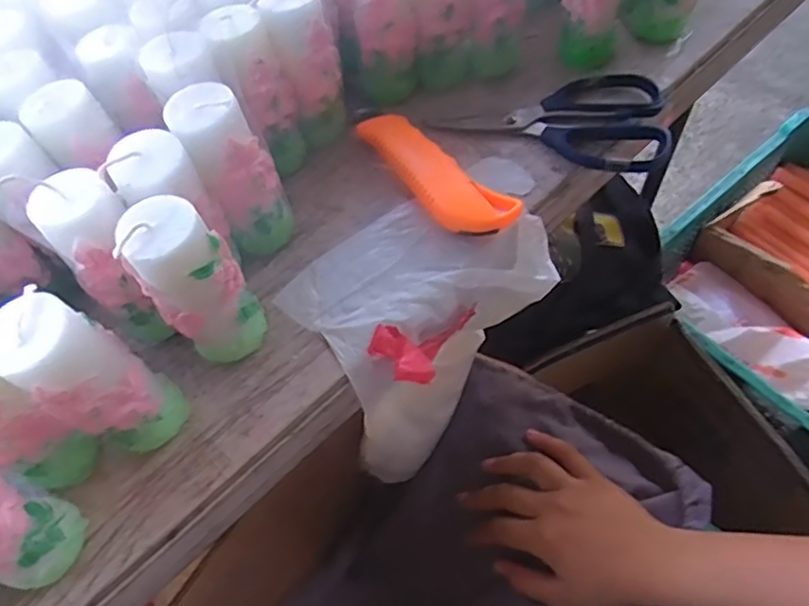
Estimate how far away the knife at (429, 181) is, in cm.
40.6
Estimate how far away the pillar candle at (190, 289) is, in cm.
31.7
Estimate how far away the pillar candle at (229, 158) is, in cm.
35.4
